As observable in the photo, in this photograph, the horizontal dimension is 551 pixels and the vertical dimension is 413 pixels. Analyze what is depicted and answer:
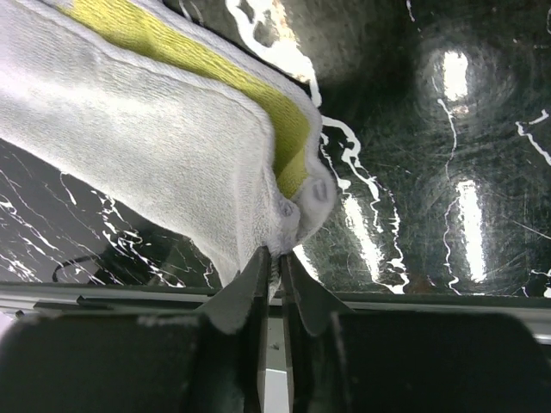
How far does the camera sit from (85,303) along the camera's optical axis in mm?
457

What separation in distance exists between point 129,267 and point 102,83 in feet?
0.709

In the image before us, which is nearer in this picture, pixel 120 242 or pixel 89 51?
pixel 89 51

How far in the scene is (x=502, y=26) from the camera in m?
0.112

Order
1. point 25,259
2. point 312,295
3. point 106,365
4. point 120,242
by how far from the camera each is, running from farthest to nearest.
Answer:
point 25,259 → point 120,242 → point 312,295 → point 106,365

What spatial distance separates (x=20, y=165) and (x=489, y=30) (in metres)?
0.318

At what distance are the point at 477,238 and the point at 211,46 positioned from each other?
6.47 inches

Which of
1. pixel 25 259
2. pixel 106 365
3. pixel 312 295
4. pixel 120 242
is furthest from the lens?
pixel 25 259

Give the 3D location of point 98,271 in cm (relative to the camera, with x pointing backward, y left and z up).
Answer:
(-37.2, 20.0, -6.8)

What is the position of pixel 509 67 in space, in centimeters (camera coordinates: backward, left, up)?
(-12.0, -8.3, 5.1)

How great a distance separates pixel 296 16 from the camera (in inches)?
5.10

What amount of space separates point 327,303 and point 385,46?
0.328 feet

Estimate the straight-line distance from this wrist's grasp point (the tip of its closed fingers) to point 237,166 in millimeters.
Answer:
53

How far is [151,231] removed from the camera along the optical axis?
0.277m

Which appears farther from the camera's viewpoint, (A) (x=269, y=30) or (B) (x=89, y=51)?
(B) (x=89, y=51)

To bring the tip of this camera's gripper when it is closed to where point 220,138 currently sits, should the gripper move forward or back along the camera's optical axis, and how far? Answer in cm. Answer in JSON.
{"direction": "forward", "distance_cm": 2.3}

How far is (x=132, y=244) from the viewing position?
303 millimetres

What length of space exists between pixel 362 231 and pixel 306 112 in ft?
0.274

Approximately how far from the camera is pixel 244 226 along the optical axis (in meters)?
0.174

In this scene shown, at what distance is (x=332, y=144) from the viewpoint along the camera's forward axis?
0.165 m

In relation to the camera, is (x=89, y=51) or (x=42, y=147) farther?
(x=42, y=147)

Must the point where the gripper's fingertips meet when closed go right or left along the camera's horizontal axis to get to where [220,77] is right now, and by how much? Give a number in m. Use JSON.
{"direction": "left", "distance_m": 0.025}

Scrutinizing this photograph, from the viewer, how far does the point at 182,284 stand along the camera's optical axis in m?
0.328

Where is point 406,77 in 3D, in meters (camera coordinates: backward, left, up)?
(-0.133, -0.051, 0.053)

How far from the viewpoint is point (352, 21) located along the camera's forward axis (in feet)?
0.409

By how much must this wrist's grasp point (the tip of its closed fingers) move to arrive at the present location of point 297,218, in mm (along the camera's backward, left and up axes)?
(-4, -10, 16)

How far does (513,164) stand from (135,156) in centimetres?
19.3
